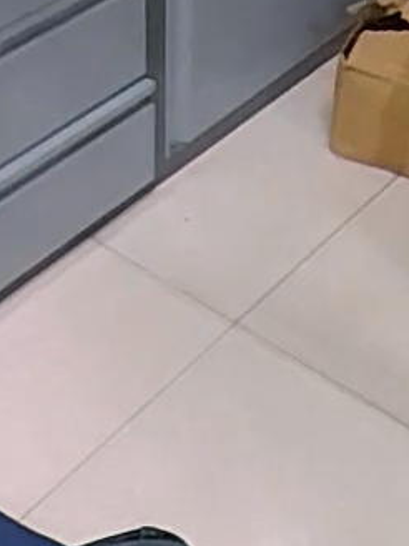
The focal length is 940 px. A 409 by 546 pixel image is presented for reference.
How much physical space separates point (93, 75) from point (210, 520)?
1.845 ft

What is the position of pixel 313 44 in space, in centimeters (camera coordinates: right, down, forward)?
(18.8, -39.3, 168.0)

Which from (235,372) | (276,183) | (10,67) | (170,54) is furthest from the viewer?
(276,183)

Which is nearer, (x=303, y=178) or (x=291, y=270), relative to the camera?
(x=291, y=270)

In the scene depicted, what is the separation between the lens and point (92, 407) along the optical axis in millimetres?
1145

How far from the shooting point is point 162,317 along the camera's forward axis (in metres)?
1.26

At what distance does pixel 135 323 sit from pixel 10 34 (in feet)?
1.29

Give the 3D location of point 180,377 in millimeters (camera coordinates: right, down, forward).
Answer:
(-31, 133, 1192)

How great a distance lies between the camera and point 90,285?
4.255 feet

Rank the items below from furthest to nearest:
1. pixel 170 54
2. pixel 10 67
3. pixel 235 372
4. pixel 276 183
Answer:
pixel 276 183
pixel 170 54
pixel 235 372
pixel 10 67

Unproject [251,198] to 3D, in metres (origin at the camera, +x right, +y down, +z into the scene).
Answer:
(0.072, -0.111, 1.447)

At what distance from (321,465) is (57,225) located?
0.47m

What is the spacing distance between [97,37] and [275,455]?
1.810 feet

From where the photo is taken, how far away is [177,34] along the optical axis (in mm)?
1315

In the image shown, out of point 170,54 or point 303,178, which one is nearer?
point 170,54

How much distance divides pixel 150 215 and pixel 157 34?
269 mm

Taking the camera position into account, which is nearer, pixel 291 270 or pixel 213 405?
pixel 213 405

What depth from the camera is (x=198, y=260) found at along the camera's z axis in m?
1.36

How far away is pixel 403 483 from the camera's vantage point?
107.4 centimetres

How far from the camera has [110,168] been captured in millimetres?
1298

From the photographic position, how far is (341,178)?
1.46m

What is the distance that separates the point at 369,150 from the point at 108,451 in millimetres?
654

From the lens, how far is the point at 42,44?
1114mm
